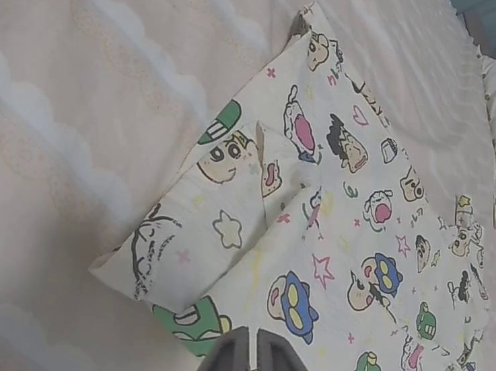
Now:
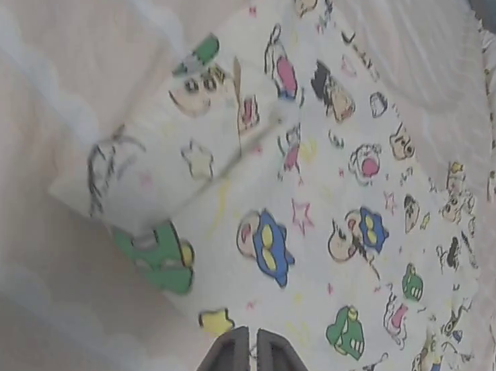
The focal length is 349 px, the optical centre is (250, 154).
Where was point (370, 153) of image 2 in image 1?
[382, 199]
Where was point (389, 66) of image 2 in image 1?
[397, 108]
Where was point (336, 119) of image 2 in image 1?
[350, 170]
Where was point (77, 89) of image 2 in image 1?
[109, 166]
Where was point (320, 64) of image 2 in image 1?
[334, 118]
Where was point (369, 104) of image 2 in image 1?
[381, 151]
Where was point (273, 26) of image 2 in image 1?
[290, 86]
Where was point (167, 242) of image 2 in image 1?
[206, 316]
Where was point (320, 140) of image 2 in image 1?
[336, 193]
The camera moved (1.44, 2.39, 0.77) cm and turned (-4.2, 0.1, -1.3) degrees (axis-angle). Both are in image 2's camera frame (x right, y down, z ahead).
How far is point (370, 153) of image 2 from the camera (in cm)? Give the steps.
Same point in image 1: (382, 199)
Lens distortion: too large to triangulate
Estimated depth ≈ 33.4 cm
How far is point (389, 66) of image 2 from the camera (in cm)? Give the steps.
Same point in image 1: (397, 108)
Lens distortion: too large to triangulate
Estimated depth ≈ 40.2 cm
